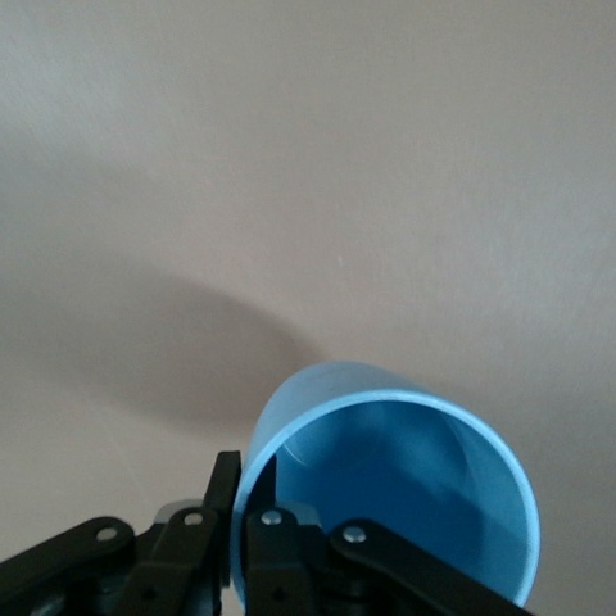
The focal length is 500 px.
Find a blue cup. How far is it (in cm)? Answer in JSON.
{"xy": [401, 494], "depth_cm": 19.4}
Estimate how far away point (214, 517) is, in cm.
12.1
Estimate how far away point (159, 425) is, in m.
0.265
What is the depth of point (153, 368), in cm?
26.0
